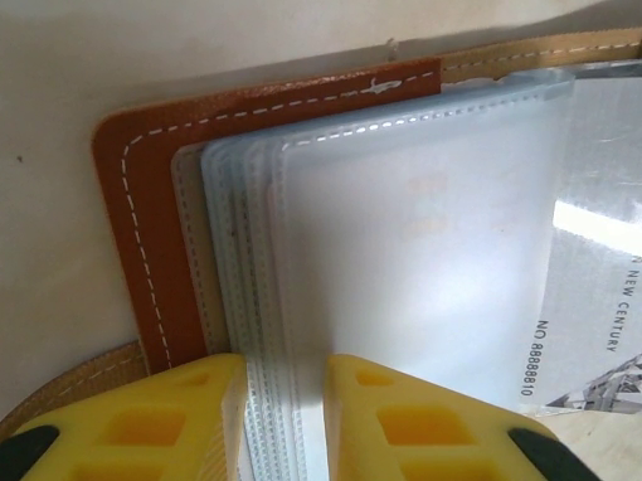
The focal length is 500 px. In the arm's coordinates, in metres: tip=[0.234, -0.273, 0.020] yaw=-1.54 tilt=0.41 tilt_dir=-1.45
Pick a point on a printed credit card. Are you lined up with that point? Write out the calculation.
Printed credit card: pixel (614, 305)
Where the gripper would land: (283, 376)
Gap right in the picture: about 0.076 m
Gap up in the picture: about 0.002 m
Picture right, in the arm's axes = (cos(yaw), sin(yaw)) = (cos(-1.54), sin(-1.54)) = (0.031, -1.000)
Picture up, in the arm's axes = (-sin(yaw), cos(yaw)) = (1.000, 0.031)
Move = gap right * picture right + gap up * picture up = 0.076 * (0.031, -1.000) + 0.002 * (1.000, 0.031) = (0.004, -0.076) m
New position = tip + move = (0.234, -0.273) + (0.004, -0.076) = (0.238, -0.349) m
Distance to move = sqrt(0.004^2 + (-0.076)^2) = 0.076 m
Lined up (within 0.02 m)? 0.076 >= 0.02, so no
